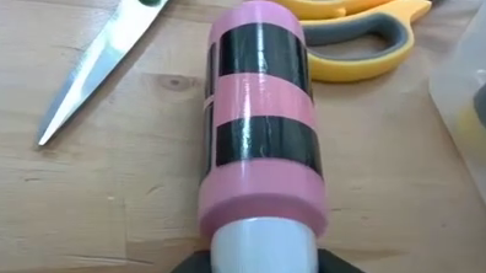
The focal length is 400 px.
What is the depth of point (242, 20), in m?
0.123
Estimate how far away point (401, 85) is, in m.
0.181
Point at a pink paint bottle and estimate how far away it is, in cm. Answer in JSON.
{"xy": [263, 203], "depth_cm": 9.3}
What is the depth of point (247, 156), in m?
0.098
